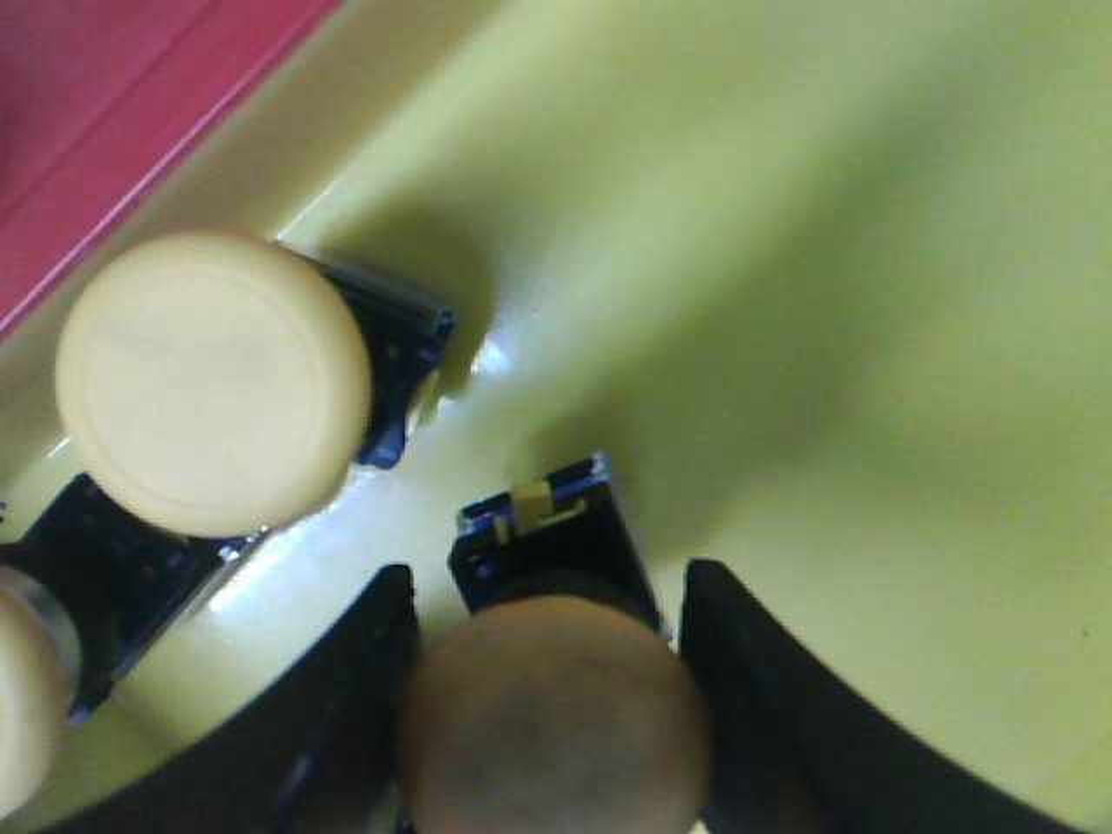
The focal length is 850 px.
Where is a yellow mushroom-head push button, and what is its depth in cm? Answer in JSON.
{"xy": [214, 369], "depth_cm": 10.9}
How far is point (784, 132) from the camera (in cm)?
17.4
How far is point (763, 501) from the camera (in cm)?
18.5
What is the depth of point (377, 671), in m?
0.09
